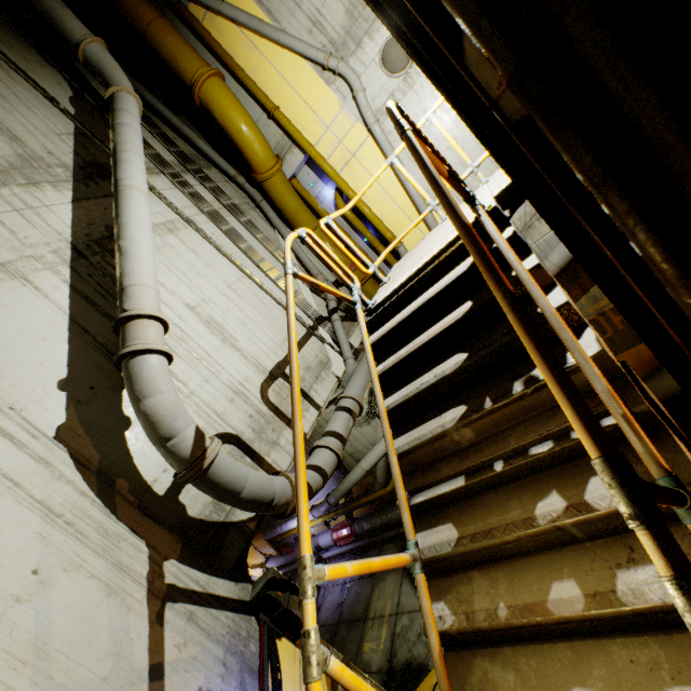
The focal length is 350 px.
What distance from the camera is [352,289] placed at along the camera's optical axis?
14.6 feet

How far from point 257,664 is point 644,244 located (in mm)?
5215

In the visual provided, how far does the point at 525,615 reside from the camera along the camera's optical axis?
6.96 ft

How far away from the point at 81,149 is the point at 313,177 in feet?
18.3

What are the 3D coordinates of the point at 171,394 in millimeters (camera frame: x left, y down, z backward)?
(2082, 587, -4125)

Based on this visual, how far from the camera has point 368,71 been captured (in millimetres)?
8305

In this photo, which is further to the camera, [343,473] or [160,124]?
[343,473]

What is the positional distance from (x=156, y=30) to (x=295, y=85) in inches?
128

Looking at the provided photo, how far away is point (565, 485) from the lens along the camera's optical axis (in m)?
2.29

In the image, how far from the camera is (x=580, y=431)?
1183 mm

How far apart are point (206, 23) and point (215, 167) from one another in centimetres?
331

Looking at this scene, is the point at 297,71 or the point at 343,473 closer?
the point at 297,71

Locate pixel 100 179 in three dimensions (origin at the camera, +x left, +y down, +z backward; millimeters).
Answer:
(4891, -3315, -6910)

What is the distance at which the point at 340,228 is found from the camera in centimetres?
1041

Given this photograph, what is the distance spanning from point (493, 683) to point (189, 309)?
655cm

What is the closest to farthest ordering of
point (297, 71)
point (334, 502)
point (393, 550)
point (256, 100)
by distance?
point (297, 71), point (256, 100), point (393, 550), point (334, 502)

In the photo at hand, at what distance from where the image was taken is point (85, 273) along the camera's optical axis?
18.4ft

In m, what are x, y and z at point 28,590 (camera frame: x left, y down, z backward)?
(2.57, 1.98, -2.80)

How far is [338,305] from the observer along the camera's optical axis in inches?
400

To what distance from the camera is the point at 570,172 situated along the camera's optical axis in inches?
37.1

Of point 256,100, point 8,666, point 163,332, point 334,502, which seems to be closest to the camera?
point 8,666

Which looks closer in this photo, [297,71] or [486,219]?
[486,219]

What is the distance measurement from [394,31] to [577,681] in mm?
4637
